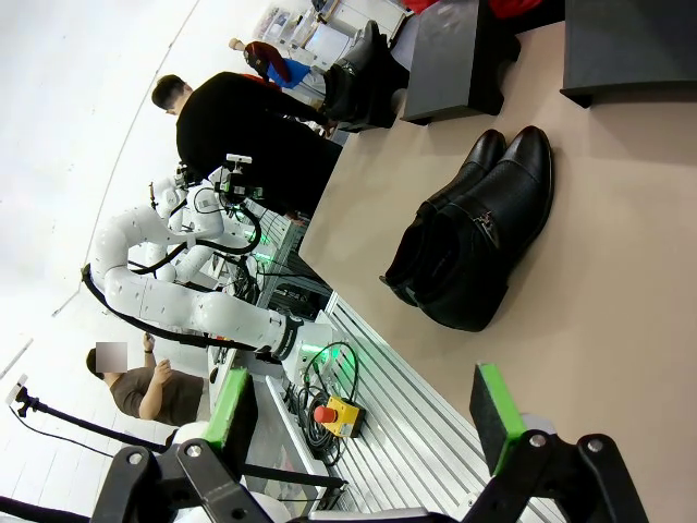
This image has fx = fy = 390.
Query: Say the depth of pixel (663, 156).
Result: 29.0 centimetres.
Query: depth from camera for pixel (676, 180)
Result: 27.3 centimetres.
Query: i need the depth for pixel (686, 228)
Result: 25.6 centimetres.
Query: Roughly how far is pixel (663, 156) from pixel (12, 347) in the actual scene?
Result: 398.6 centimetres.
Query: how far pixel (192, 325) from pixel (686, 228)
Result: 99.8 centimetres.
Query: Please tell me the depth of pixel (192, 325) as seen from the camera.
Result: 94.6 centimetres.
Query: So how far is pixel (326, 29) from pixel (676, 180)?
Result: 396.6 centimetres.
